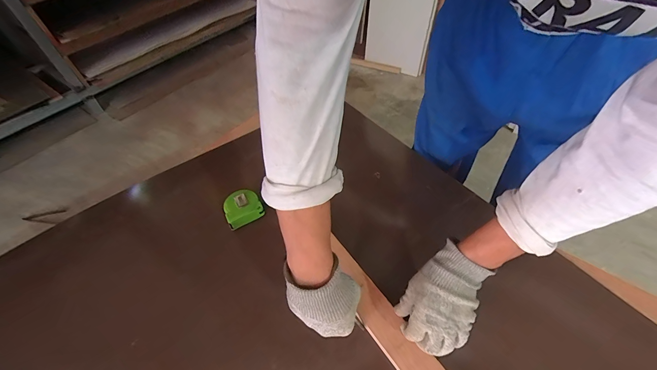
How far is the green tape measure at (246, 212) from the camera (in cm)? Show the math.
Edges: (225, 217), (260, 199)
Physical size ≈ 8.5 cm
Apparent size = √((260 - 225)² + (217 - 199)²) = 39 px
Focal length ≈ 290 px
Distance = focal length · physical size / apparent size = 290 · 8.5 / 39 = 63.2 cm
